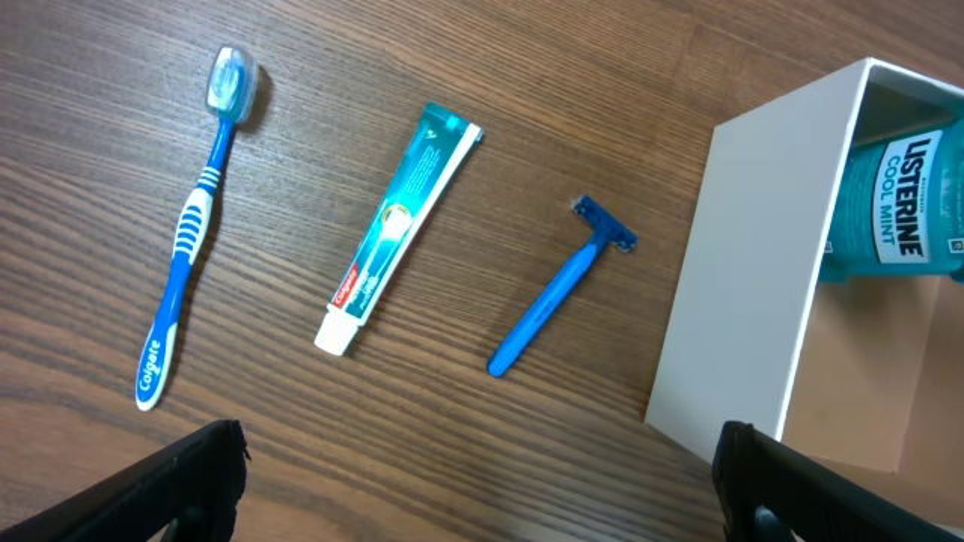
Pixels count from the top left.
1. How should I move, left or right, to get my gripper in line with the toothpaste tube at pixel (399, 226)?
left
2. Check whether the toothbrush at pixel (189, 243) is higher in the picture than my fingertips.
yes
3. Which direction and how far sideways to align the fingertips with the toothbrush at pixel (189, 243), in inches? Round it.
left by 6
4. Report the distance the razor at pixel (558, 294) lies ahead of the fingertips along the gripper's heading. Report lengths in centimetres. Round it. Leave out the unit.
16
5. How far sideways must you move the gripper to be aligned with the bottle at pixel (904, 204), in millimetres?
right by 184
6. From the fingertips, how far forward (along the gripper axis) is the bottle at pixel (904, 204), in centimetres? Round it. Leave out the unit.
13
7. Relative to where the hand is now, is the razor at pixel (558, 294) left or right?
right
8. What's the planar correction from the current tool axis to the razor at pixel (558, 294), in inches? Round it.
right by 2, down by 2
